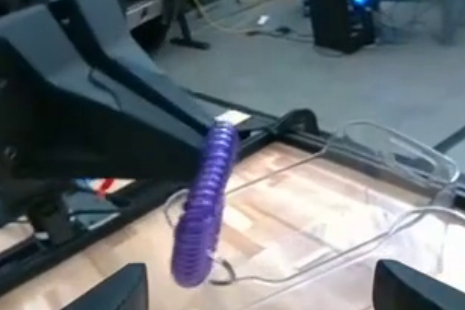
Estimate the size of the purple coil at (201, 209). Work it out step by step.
Physical size ~ 5.1 cm
Edges: (185, 287), (220, 123)
Apparent size = sqrt((220 - 185)**2 + (287 - 123)**2) = 168 px
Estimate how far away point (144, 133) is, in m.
0.15
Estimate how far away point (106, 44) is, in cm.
16.3
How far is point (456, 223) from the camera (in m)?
0.53
